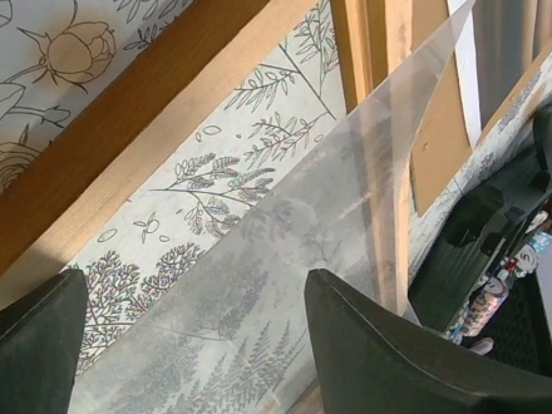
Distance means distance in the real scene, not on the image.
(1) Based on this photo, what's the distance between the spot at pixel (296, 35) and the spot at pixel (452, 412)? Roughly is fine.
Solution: 150mm
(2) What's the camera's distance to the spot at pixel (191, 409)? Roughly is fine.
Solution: 323mm
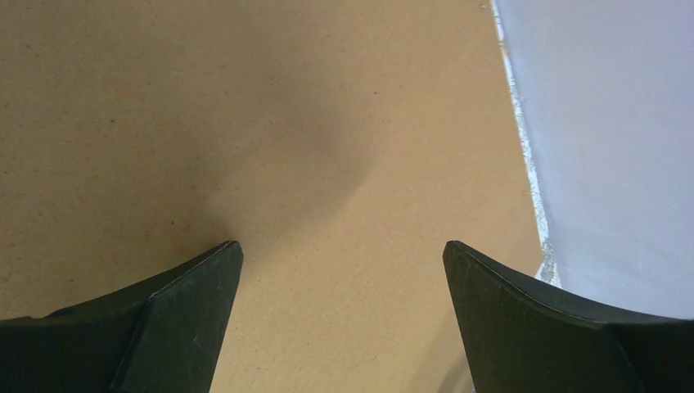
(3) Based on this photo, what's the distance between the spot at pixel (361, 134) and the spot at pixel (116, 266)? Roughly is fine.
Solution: 122mm
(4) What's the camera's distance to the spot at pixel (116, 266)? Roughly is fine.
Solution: 120mm
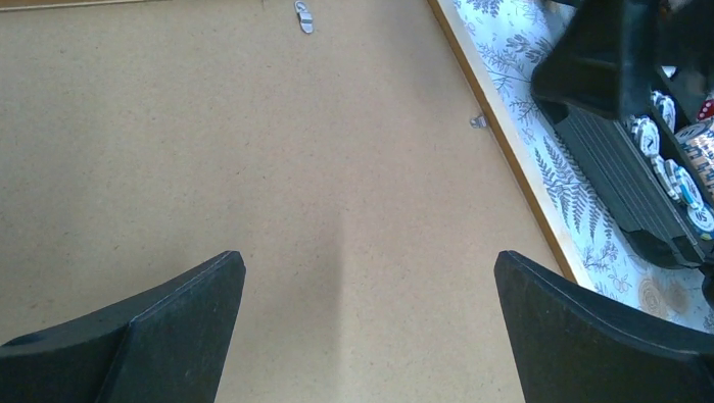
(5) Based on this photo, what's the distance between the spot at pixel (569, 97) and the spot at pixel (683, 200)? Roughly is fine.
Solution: 189mm
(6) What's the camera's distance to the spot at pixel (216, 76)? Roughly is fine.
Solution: 242mm
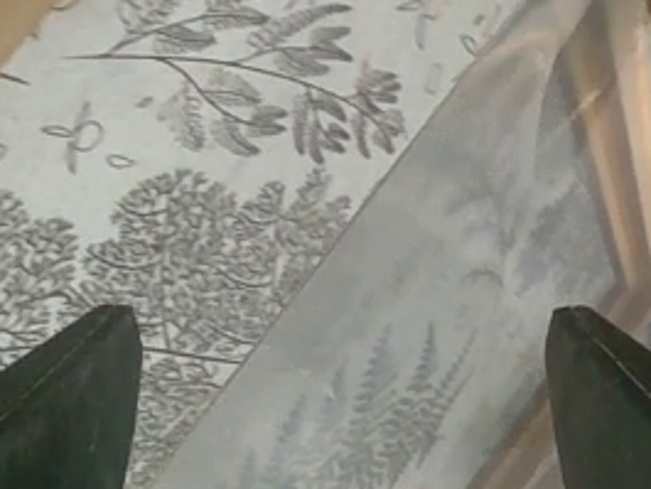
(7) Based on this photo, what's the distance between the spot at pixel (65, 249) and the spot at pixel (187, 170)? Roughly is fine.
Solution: 29mm
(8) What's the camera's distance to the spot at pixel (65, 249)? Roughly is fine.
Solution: 190mm
